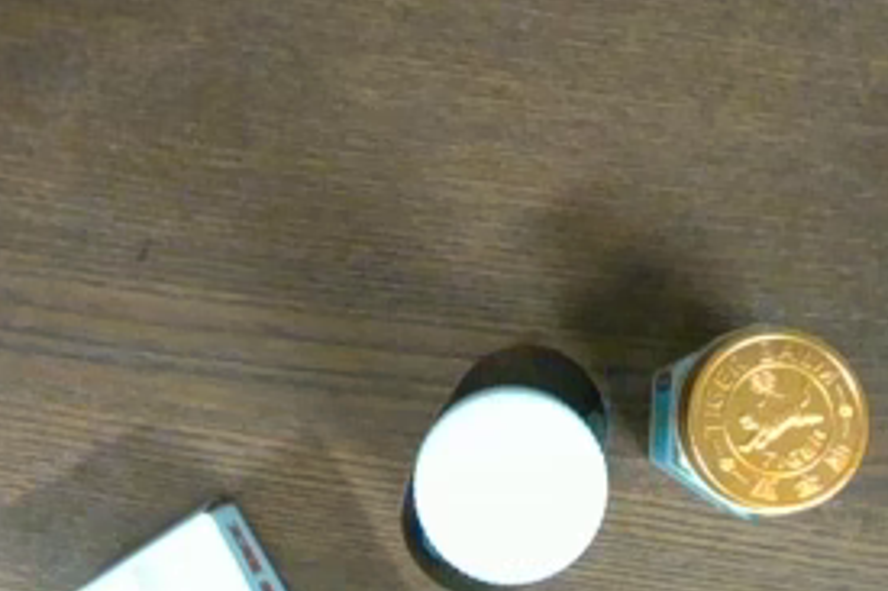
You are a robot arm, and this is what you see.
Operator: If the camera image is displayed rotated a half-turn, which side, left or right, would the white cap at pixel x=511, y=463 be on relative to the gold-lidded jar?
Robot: right
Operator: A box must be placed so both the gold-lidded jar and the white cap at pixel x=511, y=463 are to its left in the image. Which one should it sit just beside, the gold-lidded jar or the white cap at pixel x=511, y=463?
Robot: the gold-lidded jar
